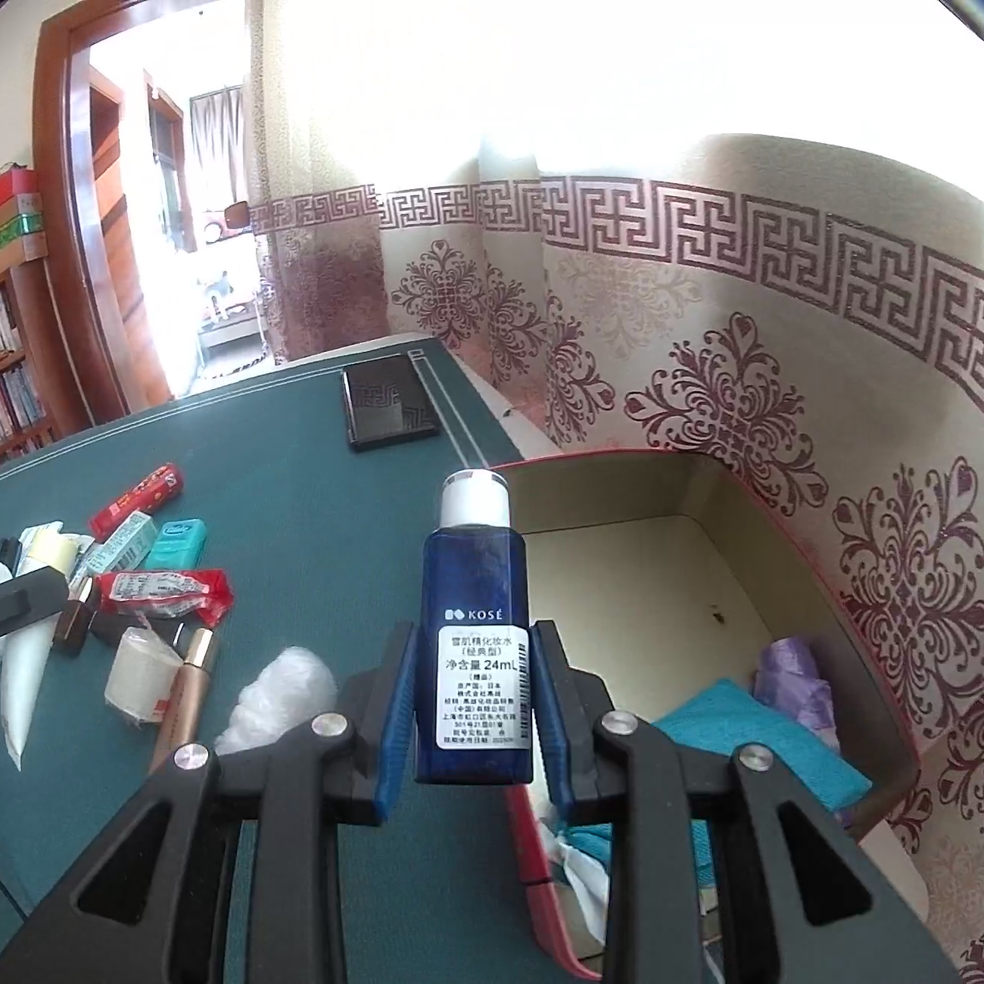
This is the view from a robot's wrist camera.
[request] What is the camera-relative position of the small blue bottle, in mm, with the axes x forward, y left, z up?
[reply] (108, -1, -29)
